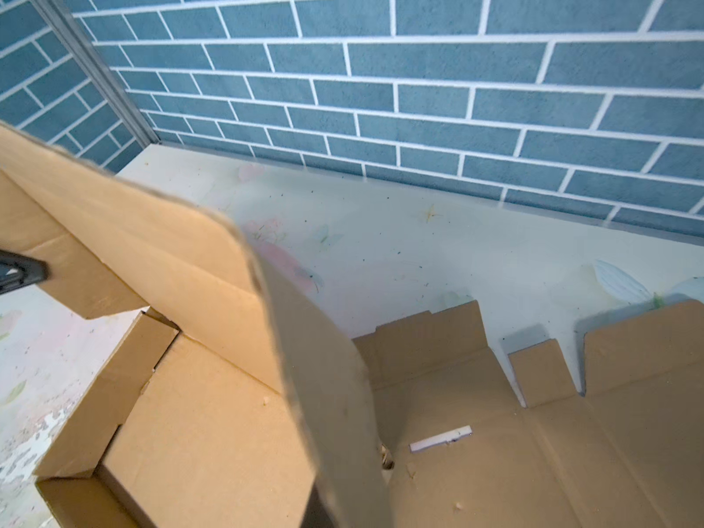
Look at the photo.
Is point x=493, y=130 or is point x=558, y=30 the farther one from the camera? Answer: point x=493, y=130
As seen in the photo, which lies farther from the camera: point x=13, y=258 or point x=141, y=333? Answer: point x=141, y=333
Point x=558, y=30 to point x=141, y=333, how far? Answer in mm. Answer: 475
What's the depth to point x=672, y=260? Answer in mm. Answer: 334
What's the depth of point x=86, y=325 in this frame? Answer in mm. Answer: 407
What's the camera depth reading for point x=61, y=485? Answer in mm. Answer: 245
